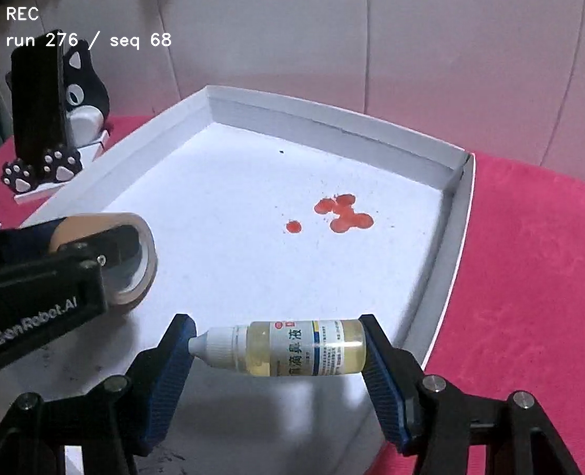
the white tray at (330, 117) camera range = 247 mm
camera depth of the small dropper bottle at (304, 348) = 96 mm
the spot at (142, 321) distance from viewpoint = 169 mm
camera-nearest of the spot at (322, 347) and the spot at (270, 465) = the spot at (322, 347)
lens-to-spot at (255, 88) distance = 288 mm
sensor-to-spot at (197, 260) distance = 198 mm
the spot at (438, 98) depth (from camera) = 248 mm
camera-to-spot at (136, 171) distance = 252 mm
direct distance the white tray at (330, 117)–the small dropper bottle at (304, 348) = 202 mm
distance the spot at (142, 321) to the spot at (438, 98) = 289 mm
